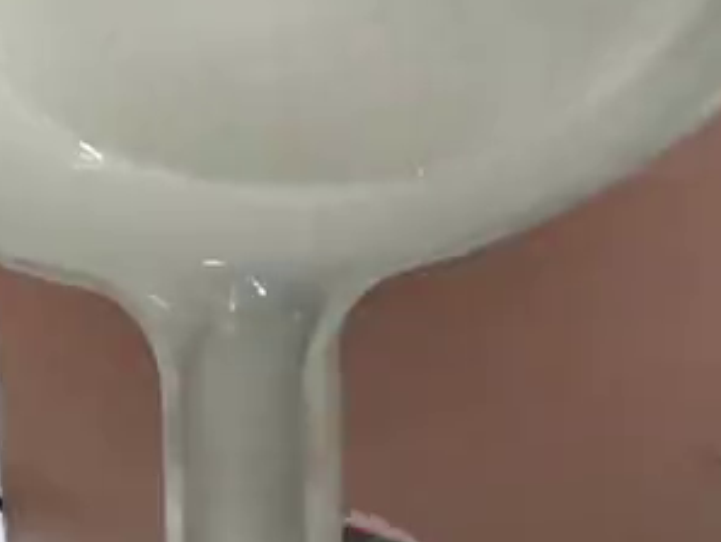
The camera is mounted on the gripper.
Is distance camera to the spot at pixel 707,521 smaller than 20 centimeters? No.
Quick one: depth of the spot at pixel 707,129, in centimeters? 38.7 centimeters.
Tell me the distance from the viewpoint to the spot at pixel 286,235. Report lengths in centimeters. 17.6 centimeters.
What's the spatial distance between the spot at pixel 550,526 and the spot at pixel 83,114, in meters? 0.308 meters.
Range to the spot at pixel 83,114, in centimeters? 20.3 centimeters.
